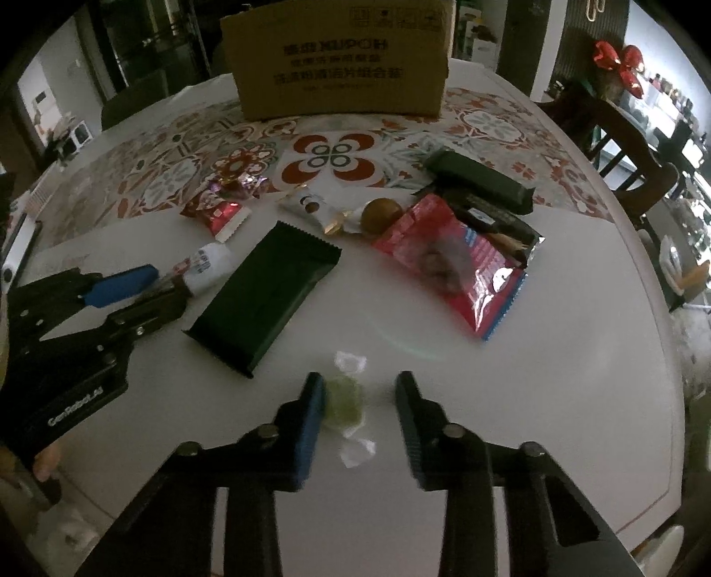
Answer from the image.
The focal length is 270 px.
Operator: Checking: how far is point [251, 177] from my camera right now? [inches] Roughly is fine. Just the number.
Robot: 7
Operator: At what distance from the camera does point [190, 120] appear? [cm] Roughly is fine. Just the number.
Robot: 31
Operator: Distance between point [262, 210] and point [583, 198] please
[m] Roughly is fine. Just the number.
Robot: 0.30
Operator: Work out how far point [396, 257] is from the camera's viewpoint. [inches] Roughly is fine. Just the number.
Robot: 6
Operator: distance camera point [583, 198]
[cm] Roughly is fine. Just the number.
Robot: 19
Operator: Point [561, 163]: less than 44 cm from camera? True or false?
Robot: True.
